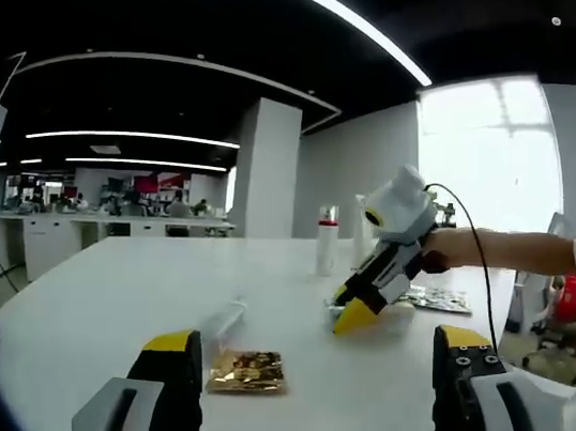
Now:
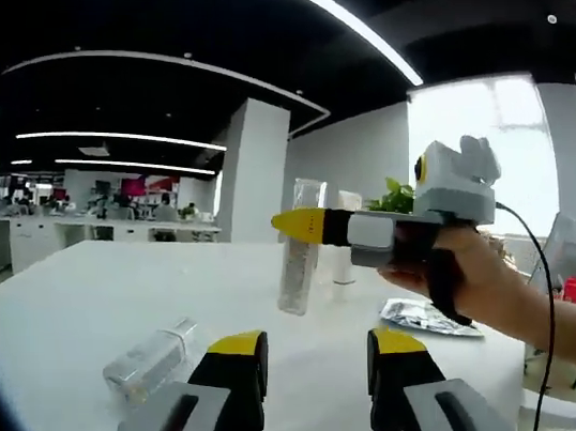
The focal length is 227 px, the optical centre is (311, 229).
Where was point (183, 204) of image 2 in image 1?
[195, 201]
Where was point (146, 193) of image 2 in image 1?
[157, 189]
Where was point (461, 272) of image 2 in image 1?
[445, 256]
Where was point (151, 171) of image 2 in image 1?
[163, 168]
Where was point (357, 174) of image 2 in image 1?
[367, 172]
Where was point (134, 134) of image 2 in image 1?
[146, 132]
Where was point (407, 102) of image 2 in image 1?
[416, 101]
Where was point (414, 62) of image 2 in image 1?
[423, 63]
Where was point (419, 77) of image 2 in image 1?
[427, 77]
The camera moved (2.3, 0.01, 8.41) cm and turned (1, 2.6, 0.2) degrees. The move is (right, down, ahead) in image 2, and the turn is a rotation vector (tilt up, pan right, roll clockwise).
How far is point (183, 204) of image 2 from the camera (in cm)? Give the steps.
Match in image 1: (195, 201)
Lens distortion: too large to triangulate
Depth ≈ 436.9 cm
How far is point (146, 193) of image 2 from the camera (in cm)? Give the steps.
Match in image 1: (157, 189)
Lens distortion: too large to triangulate
Depth ≈ 371.8 cm
